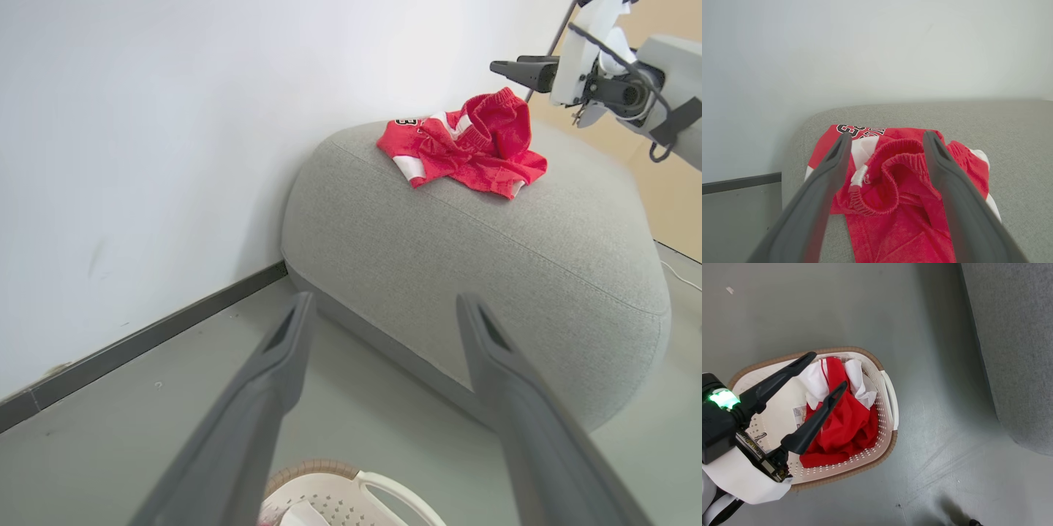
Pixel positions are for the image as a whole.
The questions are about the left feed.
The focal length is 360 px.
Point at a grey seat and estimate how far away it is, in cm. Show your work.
Location: (509, 242)
Endpoints: (325, 140), (655, 366)
Size in the image = √((655 − 325)² + (366 − 140)²) = 400 px
Actual size ≈ 52.8 cm
Depth = focal length × actual size / size in the image = 360 × 52.8 / 400 = 47.5 cm
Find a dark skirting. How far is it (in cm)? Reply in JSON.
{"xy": [145, 335], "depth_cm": 51.7}
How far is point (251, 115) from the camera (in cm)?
47.2
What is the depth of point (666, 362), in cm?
94.3
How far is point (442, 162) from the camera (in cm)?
47.6
